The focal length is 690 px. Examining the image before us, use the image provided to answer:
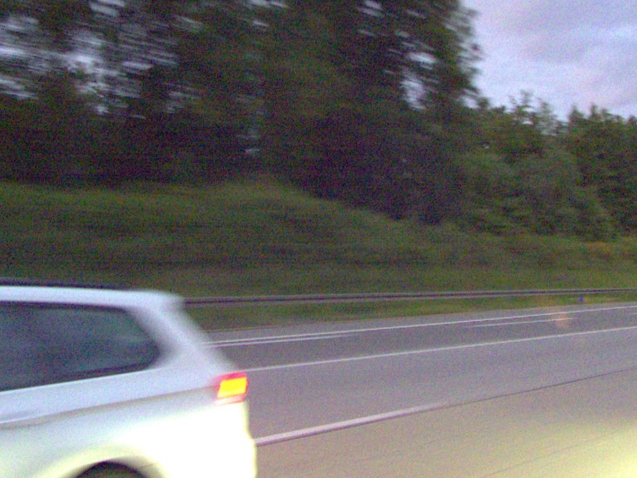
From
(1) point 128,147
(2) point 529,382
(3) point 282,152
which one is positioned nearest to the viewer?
(2) point 529,382

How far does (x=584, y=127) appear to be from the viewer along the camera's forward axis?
3050 inches

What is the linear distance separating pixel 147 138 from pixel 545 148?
55.0m

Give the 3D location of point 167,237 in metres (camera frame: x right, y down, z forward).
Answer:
(-5.55, -0.06, 25.04)

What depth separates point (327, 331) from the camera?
61.0ft

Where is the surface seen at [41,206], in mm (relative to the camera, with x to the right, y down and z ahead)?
(-9021, -1037, 21961)

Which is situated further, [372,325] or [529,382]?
[372,325]

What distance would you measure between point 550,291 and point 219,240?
20.9m

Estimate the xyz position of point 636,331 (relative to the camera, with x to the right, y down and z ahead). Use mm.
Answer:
(8515, 2399, 18957)

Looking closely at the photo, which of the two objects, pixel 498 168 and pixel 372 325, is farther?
pixel 498 168

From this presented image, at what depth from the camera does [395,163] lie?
140 ft

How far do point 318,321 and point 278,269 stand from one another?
6.10 meters

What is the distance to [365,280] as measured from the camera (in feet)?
103

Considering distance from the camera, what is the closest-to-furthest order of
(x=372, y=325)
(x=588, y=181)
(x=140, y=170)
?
1. (x=372, y=325)
2. (x=140, y=170)
3. (x=588, y=181)

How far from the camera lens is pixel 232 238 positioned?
26.7m

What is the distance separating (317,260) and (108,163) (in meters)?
14.6

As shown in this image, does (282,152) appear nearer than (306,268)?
No

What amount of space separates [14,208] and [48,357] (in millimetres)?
18948

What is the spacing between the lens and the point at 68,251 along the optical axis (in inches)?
860

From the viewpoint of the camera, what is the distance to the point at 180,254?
2471 cm

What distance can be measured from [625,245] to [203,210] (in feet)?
156

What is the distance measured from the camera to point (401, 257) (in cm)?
3547

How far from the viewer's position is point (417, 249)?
121 feet
